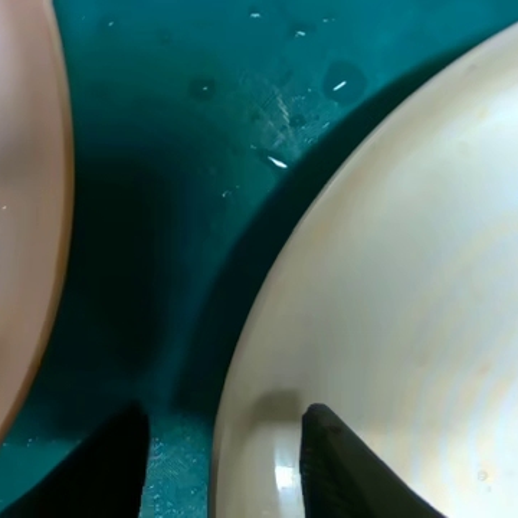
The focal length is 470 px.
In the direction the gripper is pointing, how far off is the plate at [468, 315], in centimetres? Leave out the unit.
1.7
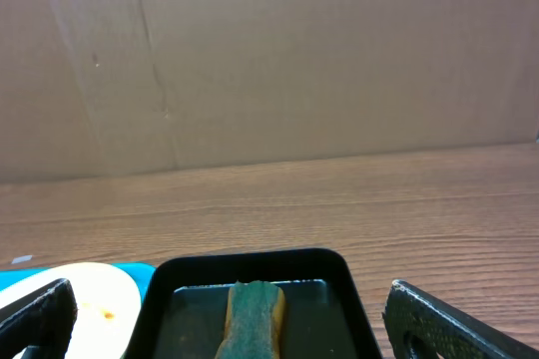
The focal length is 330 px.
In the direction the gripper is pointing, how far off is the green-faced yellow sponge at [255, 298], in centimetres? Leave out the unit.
14.7
